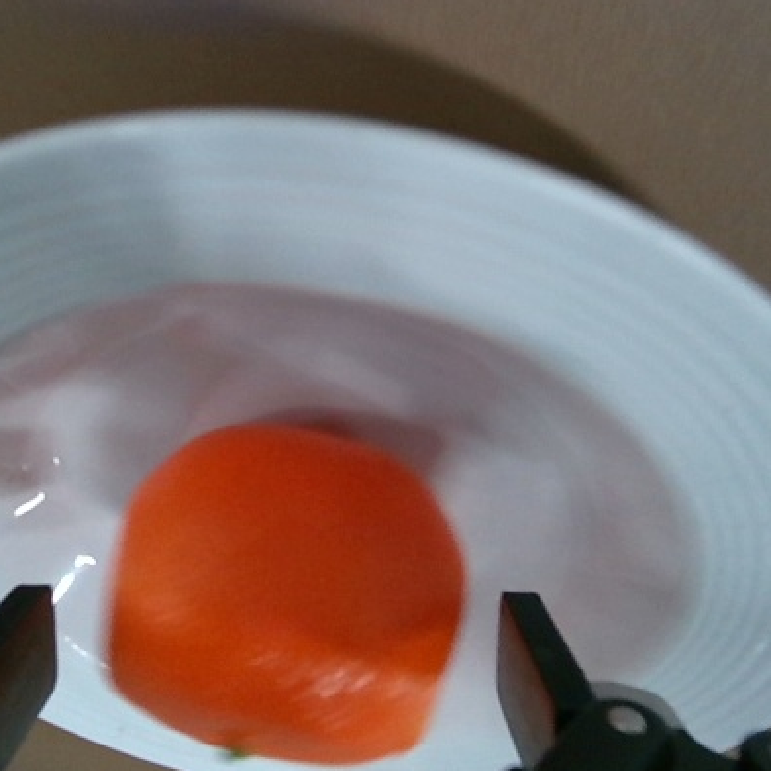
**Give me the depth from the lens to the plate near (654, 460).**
Around 13.3 centimetres

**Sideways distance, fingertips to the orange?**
0.4 centimetres to the right

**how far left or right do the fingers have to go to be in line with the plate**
6.8 centimetres to the right

